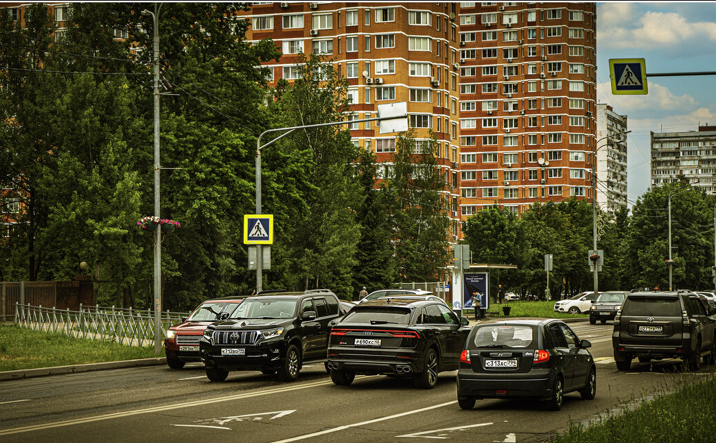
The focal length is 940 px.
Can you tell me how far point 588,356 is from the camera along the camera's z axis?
53.6ft

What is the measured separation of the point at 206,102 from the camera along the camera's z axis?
4014cm

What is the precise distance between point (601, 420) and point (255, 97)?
33260 millimetres

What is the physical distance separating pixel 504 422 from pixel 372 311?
17.6 ft

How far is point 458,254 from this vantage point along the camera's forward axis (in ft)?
143

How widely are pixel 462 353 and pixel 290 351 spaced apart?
605cm

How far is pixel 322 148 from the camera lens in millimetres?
62251

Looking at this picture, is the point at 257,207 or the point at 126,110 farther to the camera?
the point at 126,110

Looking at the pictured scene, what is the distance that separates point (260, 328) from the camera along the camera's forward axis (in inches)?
768

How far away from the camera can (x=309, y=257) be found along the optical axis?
54.1 metres

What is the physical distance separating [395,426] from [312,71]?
2078 inches

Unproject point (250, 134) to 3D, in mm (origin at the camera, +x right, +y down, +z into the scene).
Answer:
(-4730, -3796, 41158)

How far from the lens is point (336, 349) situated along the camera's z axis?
59.6ft

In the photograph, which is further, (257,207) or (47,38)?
(47,38)

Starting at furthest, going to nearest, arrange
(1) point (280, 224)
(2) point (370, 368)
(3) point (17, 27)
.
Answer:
(3) point (17, 27)
(1) point (280, 224)
(2) point (370, 368)

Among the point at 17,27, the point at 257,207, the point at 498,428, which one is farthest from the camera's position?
the point at 17,27

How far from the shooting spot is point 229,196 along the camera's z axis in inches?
1576

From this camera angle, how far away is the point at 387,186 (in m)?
73.7

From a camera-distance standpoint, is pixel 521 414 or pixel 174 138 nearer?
pixel 521 414

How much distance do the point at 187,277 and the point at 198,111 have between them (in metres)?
7.71

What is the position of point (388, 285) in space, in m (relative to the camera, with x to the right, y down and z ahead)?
(2.07, 4.37, 64.02)

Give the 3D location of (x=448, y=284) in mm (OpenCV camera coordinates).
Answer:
(7174, 5001, 74164)

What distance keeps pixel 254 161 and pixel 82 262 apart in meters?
11.7
